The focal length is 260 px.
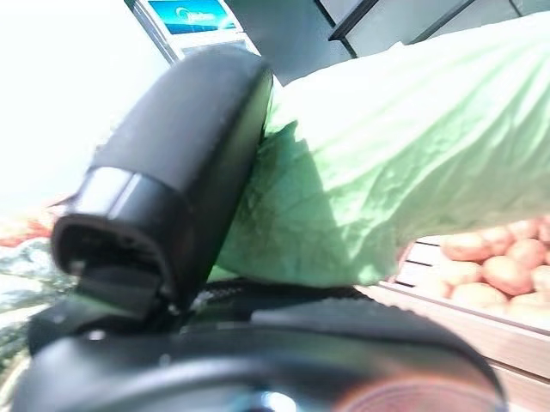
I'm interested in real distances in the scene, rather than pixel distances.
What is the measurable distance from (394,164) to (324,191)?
2.5 cm

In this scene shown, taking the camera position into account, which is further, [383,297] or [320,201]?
[383,297]

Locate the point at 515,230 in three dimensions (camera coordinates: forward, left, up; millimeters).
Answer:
(466, -478, -46)

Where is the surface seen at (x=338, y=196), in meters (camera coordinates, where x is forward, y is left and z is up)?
(0.089, -0.030, 0.003)

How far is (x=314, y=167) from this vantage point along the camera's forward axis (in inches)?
3.59

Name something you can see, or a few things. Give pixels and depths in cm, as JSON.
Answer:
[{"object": "green leaves", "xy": [387, 163], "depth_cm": 8.9}]

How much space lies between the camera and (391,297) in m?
0.40

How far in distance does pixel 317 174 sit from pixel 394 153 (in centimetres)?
2.7

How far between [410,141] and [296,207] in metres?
0.04

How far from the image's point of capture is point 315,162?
0.09 m

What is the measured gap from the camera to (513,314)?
331 mm

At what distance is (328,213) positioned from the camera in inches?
3.49

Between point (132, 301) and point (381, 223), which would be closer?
point (132, 301)

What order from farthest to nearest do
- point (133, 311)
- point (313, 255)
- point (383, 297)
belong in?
point (383, 297) → point (313, 255) → point (133, 311)

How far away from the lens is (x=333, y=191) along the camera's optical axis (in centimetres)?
8.9

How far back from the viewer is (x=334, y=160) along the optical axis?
9.1 cm

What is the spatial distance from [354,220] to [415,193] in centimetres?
2.3

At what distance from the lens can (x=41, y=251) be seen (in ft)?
1.00
